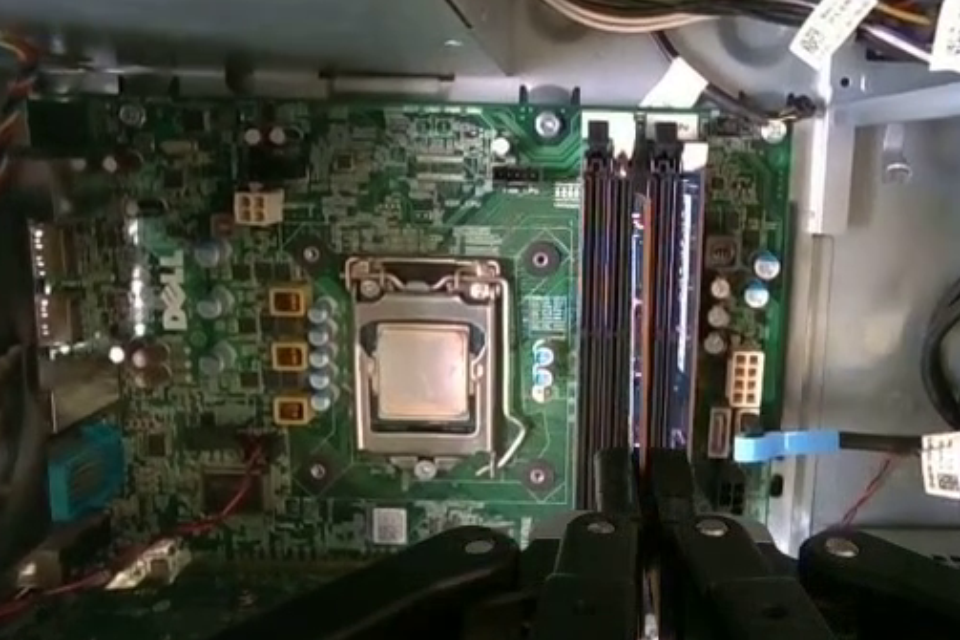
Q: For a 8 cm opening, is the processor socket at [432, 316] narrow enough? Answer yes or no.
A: Yes
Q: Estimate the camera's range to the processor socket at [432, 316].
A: Roughly 24.5 cm.
